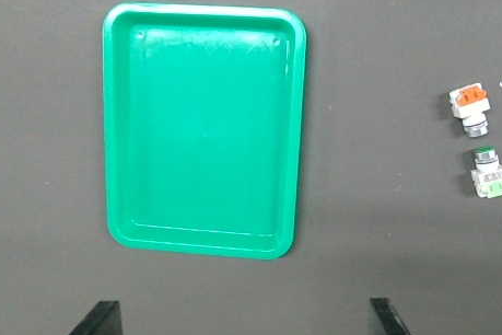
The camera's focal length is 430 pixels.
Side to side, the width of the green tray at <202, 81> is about 26.5 centimetres.
